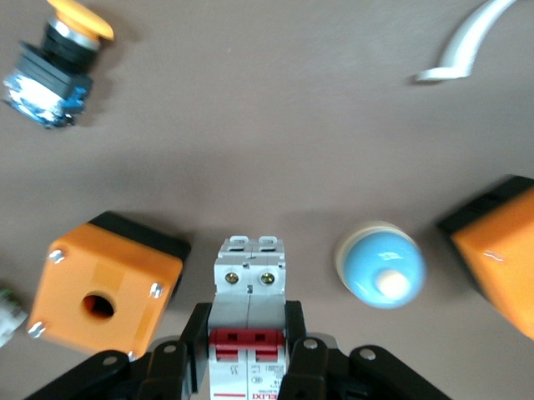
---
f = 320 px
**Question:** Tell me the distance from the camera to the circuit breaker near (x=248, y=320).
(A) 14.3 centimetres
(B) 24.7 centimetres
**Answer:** (A)

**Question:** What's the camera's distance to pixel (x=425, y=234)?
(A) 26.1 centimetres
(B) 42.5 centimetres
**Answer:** (A)

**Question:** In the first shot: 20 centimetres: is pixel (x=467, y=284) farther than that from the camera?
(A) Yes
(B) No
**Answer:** (A)

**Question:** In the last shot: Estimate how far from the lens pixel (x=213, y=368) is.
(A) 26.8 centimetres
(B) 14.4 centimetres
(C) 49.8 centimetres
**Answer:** (B)

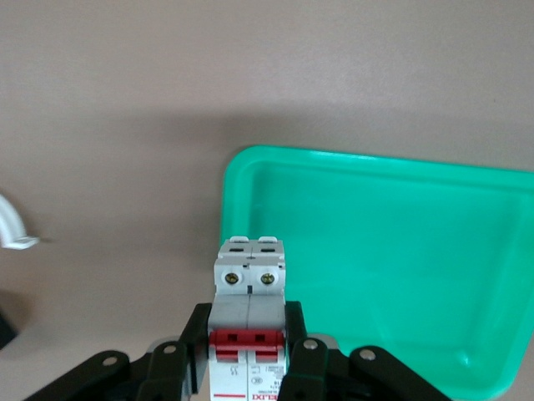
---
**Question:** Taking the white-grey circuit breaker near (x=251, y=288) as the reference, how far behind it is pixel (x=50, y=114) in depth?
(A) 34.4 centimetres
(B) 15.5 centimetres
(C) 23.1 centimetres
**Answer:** (B)

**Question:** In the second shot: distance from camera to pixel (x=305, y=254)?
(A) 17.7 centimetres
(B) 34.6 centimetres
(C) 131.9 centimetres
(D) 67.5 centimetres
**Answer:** (B)

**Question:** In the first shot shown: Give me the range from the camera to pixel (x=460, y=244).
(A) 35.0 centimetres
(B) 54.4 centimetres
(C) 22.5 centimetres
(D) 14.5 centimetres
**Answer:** (C)

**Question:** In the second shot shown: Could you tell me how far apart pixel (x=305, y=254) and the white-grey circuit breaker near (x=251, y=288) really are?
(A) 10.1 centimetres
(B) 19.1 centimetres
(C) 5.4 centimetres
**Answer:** (B)

